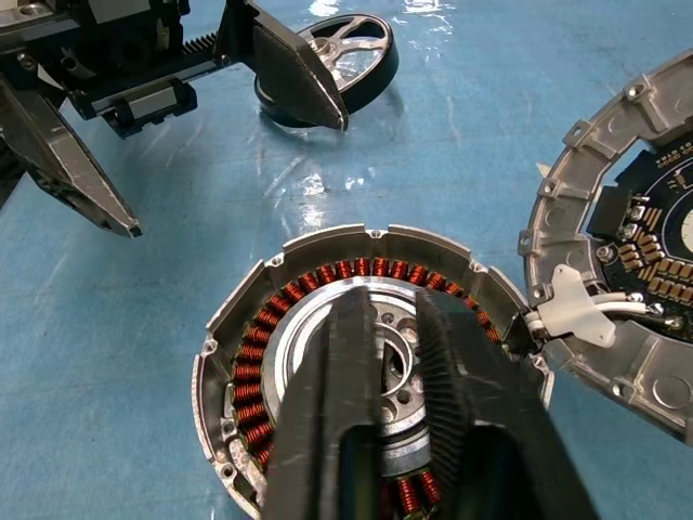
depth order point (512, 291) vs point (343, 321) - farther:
point (512, 291)
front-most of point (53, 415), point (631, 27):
point (53, 415)
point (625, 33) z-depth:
294 millimetres
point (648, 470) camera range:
122 millimetres
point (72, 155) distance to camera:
124 millimetres
